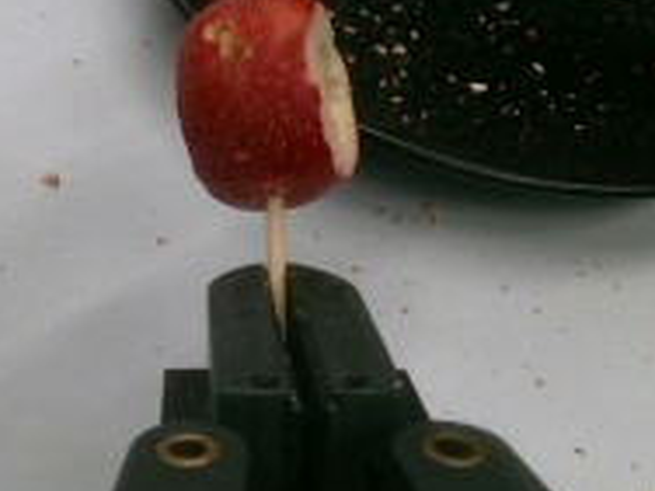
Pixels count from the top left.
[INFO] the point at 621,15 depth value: 0.275 m.
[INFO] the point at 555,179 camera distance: 0.189 m.
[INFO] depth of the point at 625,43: 0.264 m.
